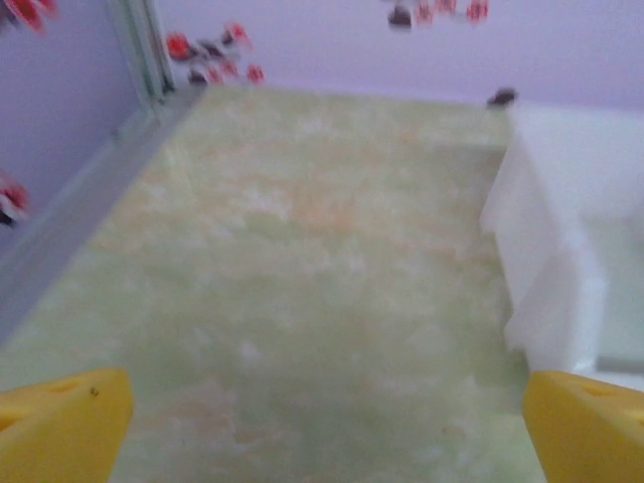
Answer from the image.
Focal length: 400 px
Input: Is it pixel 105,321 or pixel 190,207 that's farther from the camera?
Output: pixel 190,207
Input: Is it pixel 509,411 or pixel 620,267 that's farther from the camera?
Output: pixel 620,267
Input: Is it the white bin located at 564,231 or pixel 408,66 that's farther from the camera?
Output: pixel 408,66
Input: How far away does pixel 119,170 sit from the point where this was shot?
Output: 13.6 in
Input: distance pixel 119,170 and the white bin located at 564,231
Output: 13.3 in
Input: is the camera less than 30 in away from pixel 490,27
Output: yes
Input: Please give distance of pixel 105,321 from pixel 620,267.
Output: 12.6 in
